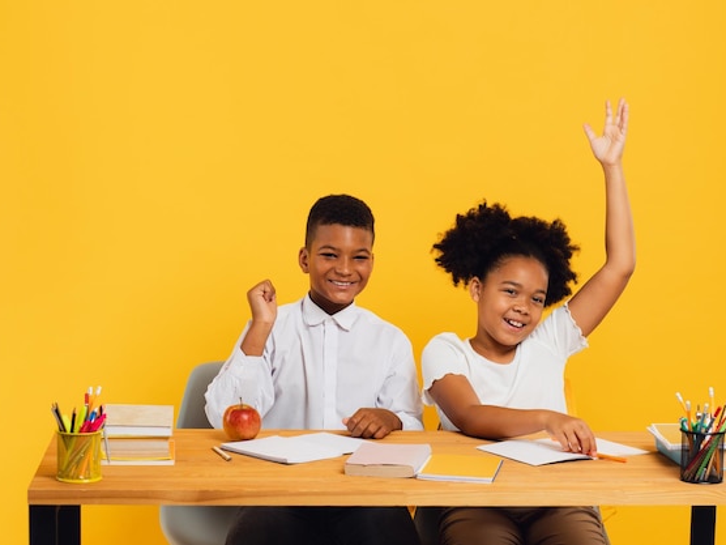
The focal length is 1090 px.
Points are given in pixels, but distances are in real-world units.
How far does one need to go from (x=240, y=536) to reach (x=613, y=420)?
2110 mm

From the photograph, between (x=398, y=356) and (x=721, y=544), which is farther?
(x=721, y=544)

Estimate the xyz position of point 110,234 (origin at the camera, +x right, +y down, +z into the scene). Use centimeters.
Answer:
(-90, -14, 387)

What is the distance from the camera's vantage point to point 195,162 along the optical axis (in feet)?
12.8

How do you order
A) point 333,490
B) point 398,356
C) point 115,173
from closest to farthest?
1. point 333,490
2. point 398,356
3. point 115,173

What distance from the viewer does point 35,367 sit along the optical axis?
3.90 metres

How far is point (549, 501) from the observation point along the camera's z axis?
206 cm

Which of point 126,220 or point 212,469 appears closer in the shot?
point 212,469

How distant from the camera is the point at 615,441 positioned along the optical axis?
2.57 m

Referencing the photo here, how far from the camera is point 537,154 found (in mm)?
3956

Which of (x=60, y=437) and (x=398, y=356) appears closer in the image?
(x=60, y=437)

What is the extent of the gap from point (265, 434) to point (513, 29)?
202cm

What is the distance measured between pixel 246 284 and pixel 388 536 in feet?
5.57

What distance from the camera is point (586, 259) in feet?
13.1

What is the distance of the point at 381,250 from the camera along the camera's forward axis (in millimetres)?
3923

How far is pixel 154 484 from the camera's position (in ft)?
6.75

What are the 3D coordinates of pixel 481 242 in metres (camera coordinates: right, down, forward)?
(0.34, -0.09, 3.09)

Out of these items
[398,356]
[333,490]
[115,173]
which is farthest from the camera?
[115,173]

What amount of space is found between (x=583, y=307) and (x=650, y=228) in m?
1.08

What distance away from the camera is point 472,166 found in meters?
3.94

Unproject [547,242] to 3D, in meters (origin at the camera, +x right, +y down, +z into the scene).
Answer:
(0.53, -0.09, 3.10)

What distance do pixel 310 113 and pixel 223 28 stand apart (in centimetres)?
43

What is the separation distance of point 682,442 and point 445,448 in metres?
0.52
